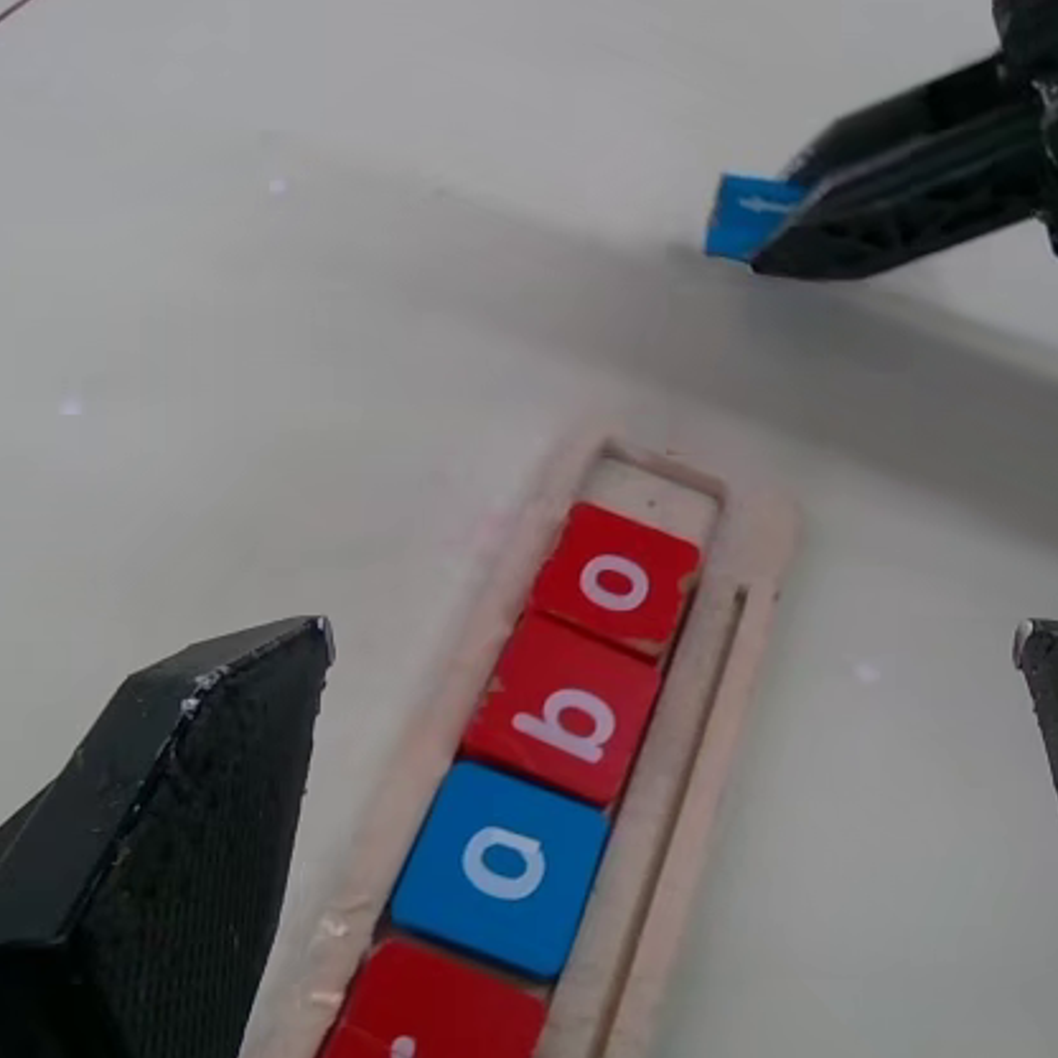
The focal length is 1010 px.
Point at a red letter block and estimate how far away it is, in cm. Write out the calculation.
Pixel: (616, 578)
Edges: (552, 553), (682, 605)
Size in the image = sqrt((682 - 552)^2 + (605 - 553)^2) = 140 px
Physical size ≈ 3.0 cm
Distance from the camera = focal length * physical size / size in the image = 1010 * 3.0 / 140 = 21.6 cm
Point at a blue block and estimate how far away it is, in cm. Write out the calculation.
Pixel: (497, 881)
Edges: (417, 837), (587, 900)
Size in the image = sqrt((587 - 417)^2 + (900 - 837)^2) = 181 px
Physical size ≈ 3.2 cm
Distance from the camera = focal length * physical size / size in the image = 1010 * 3.2 / 181 = 17.9 cm
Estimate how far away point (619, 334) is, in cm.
26.4
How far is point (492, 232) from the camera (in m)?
0.28
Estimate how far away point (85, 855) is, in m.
0.06
